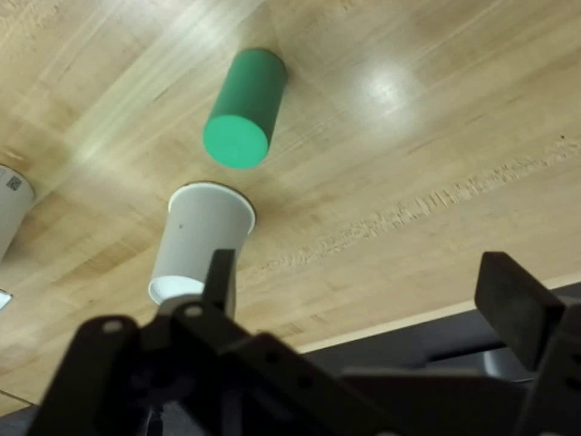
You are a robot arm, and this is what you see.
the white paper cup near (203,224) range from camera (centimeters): 35.0
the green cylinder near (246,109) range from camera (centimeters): 23.2
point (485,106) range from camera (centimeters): 29.7
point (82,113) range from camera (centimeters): 34.2
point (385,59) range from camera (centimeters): 28.3
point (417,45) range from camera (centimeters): 27.4
